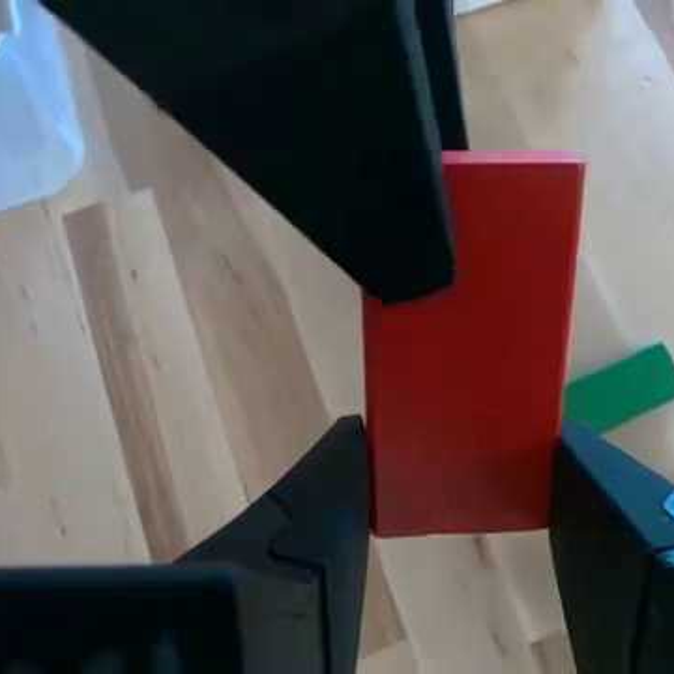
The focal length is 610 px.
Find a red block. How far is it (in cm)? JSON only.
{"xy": [467, 345], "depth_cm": 8.3}
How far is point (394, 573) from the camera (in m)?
0.248
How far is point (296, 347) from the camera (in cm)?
27.2
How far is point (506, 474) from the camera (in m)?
0.091
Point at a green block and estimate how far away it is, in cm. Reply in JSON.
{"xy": [620, 392], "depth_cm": 25.4}
